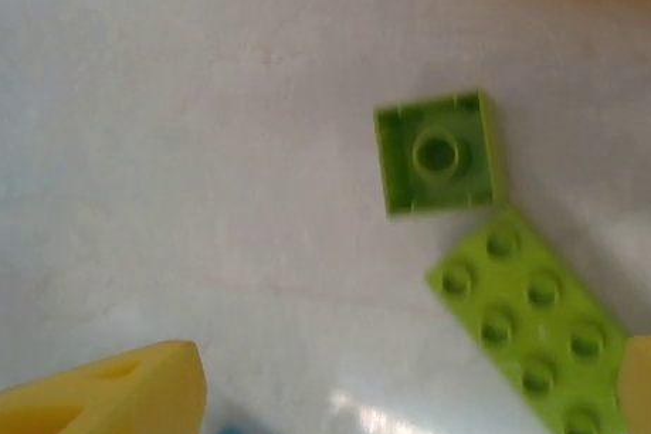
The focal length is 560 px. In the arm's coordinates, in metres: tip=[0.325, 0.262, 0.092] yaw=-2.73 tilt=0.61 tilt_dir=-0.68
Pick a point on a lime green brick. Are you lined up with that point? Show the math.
Lime green brick: at (518, 298)
Spot straight below the gripper: (476, 302)
Gap right in the picture ~ 0.011 m
Gap up in the picture ~ 0.001 m
Picture right, in the arm's axes = (cos(yaw), sin(yaw)) = (cos(-2.73), sin(-2.73)) = (-0.916, -0.400)
Picture up, in the arm's axes = (-sin(yaw), cos(yaw)) = (0.400, -0.916)
Move = gap right * picture right + gap up * picture up = 0.011 * (-0.916, -0.400) + 0.001 * (0.400, -0.916) = (-0.010, -0.005) m
New position = tip + move = (0.325, 0.262) + (-0.010, -0.005) = (0.315, 0.257) m
Distance to move = sqrt((-0.010)**2 + (-0.005)**2) = 0.011 m
Lined up (within 0.02 m)? 0.011 < 0.02, so yes
